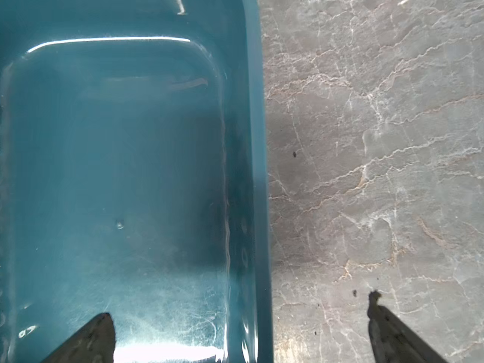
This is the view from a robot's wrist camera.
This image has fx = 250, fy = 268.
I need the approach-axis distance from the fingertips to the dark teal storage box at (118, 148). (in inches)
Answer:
~4 in
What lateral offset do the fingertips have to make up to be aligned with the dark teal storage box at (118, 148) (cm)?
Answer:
Left by 8 cm
